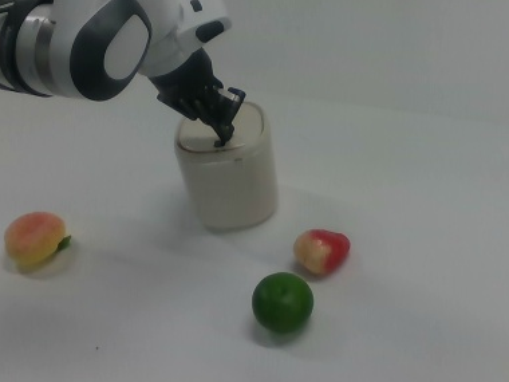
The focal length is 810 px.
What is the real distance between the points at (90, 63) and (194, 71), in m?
0.180
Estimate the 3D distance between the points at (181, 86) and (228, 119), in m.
0.094
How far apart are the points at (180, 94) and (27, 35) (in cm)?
20.7
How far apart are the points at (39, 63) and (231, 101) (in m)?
0.259
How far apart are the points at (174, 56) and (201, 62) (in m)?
0.052
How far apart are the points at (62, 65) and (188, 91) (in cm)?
20.0
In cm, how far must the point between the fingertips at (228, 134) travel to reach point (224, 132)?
2.1
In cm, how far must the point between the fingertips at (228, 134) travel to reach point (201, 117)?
5.8
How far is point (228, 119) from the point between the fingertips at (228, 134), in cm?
7.0
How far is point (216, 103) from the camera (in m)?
1.003
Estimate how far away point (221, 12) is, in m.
0.911
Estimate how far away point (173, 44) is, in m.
0.900
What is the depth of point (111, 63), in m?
0.803
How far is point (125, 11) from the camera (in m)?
0.811
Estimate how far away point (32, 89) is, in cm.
83.9
